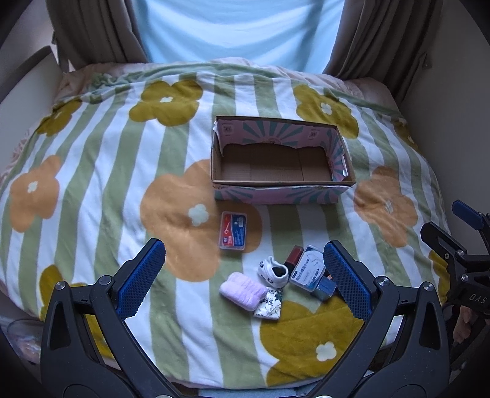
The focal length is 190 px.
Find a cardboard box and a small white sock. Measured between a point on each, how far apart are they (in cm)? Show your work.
Cardboard box: at (264, 160), depth ≈ 48.9 cm
Small white sock: at (274, 274), depth ≈ 31.6 cm
Difference across the image ≈ 22.8 cm
Depth difference = 48.9 - 31.6 = 17.3 cm
Total distance = √(difference across the image² + depth difference²) = √(22.8² + 17.3²) = 28.6 cm
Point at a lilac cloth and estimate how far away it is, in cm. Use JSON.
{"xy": [245, 292], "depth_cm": 28.7}
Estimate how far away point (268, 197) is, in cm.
41.6
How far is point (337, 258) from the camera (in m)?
0.092
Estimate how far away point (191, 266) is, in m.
0.342
